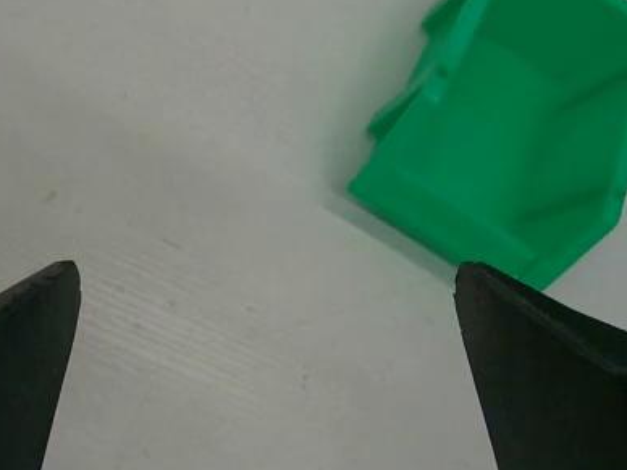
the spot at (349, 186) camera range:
33.2 cm
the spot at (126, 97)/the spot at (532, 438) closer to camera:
The spot at (532, 438)
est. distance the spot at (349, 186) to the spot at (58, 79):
15.9 cm
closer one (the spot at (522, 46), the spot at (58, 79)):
The spot at (58, 79)
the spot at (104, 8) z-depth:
32.9 cm
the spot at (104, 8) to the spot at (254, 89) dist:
9.2 cm
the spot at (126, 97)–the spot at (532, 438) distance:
27.2 cm
